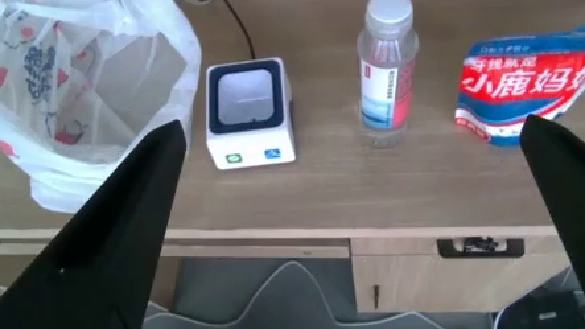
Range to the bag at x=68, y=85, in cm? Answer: ~60.9 centimeters
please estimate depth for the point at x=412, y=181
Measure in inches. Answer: ~19.4 inches
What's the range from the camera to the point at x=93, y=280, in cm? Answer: ~7.4 centimeters
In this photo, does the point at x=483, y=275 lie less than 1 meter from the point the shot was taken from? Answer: yep
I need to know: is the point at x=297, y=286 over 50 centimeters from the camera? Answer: yep
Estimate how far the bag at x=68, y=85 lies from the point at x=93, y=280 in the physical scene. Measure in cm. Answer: ~61.5 centimeters
